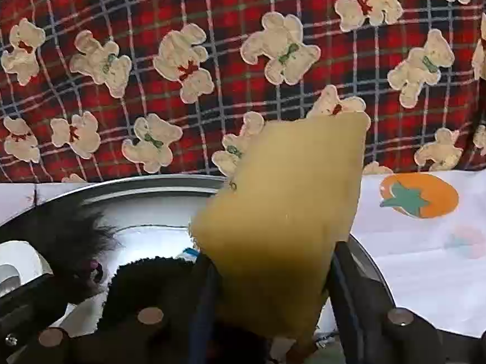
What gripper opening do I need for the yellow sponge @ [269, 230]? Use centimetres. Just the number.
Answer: 4.3
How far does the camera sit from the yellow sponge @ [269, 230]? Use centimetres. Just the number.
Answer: 9.6
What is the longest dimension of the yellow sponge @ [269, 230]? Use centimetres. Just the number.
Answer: 8.2
